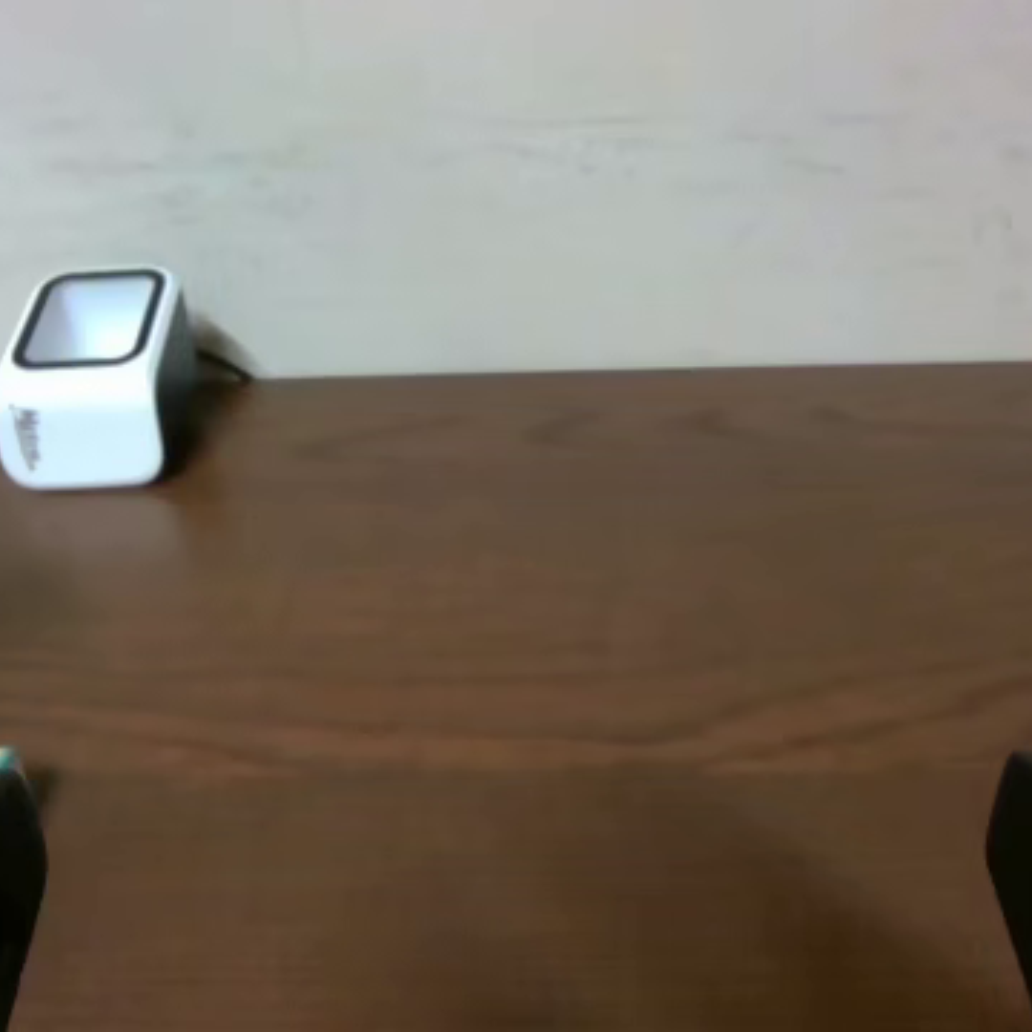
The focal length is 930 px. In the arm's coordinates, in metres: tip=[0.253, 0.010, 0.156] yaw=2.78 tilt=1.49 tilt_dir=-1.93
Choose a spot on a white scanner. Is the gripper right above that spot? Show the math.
White scanner: pixel (96, 379)
Where the gripper would land: below the image
Offset right in the image ≈ -0.212 m
Offset up in the image ≈ 0.373 m
Image right, in the arm's axes = (cos(yaw), sin(yaw)) = (cos(2.78), sin(2.78)) = (-0.935, 0.354)
Image up, in the arm's axes = (-sin(yaw), cos(yaw)) = (-0.354, -0.935)
Move = offset right × image right + offset up × image up = -0.212 × (-0.935, 0.354) + 0.373 × (-0.354, -0.935) = (0.066, -0.424) m
Goal = tip + move = (0.253, 0.010) + (0.066, -0.424) = (0.319, -0.414) m
Length of the move = √(0.066² + (-0.424)²) = 0.429 m
Lined up (within 0.02 m)? 0.429 ≥ 0.02, so no
